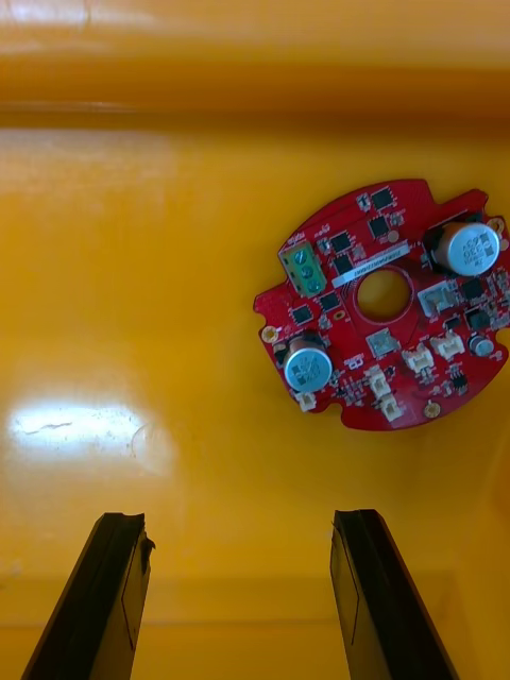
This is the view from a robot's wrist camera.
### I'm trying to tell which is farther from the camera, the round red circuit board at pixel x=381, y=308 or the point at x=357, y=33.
The round red circuit board at pixel x=381, y=308.

